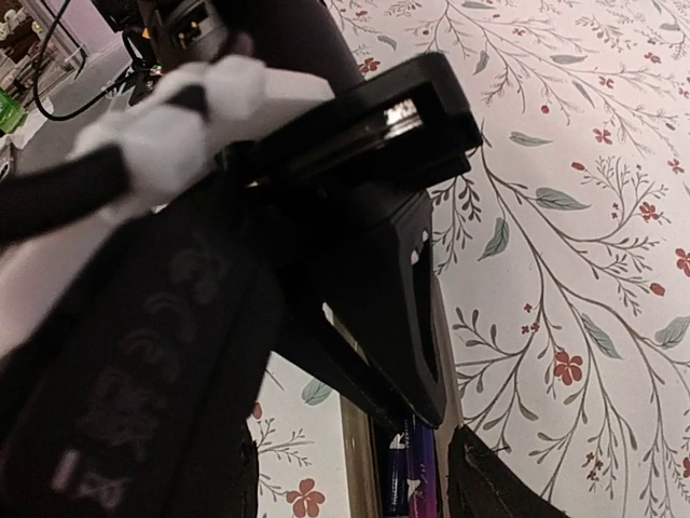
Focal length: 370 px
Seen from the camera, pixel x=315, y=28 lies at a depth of 83mm.
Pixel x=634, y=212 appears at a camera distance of 159mm.
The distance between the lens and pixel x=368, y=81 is 66mm.
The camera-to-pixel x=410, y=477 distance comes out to 110mm.
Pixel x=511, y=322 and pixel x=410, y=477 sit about 84mm from each other.
